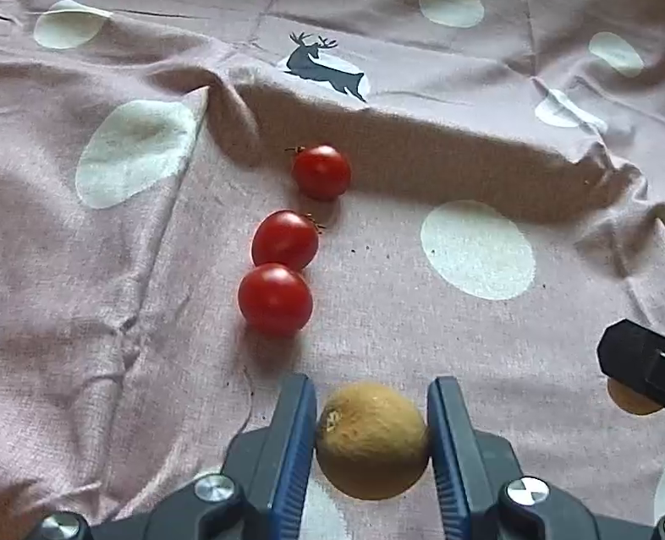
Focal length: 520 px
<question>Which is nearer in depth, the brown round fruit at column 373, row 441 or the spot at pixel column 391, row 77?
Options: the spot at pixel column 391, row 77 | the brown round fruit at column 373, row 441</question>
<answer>the brown round fruit at column 373, row 441</answer>
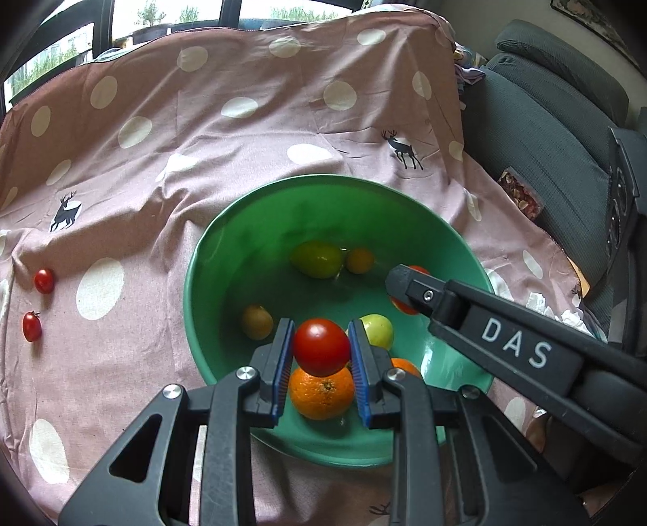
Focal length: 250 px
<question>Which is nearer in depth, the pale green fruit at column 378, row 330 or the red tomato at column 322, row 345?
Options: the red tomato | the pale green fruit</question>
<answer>the red tomato</answer>
